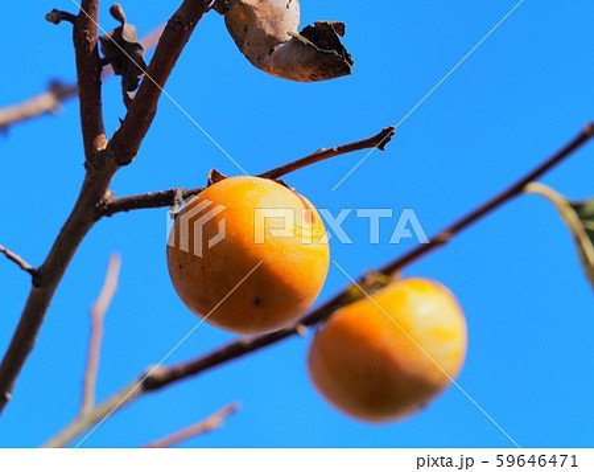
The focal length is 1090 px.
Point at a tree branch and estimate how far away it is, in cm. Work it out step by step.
Pixel: (273, 173)
Opposite edges: (102, 213), (392, 134)
Span in pixels = √((392 − 102)² + (213 − 134)²) = 301 px
Physical span ≈ 11.6 cm
Depth = focal length × physical span / span in pixels = 1090 × 11.6 / 301 = 42.0 cm
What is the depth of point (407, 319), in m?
0.46
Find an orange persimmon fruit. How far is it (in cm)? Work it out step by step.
Pixel: (248, 255)
Opposite edges: (168, 245), (328, 266)
Span in pixels = √((328 − 168)² + (266 − 245)²) = 161 px
Physical span ≈ 6.2 cm
Depth = focal length × physical span / span in pixels = 1090 × 6.2 / 161 = 42.0 cm
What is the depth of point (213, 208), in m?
0.42
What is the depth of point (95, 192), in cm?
41.4
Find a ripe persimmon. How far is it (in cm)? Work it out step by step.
Pixel: (390, 351)
Opposite edges: (321, 393), (460, 308)
Span in pixels = √((460 − 321)² + (393 − 308)²) = 163 px
Physical span ≈ 6.9 cm
Depth = focal length × physical span / span in pixels = 1090 × 6.9 / 163 = 46.1 cm
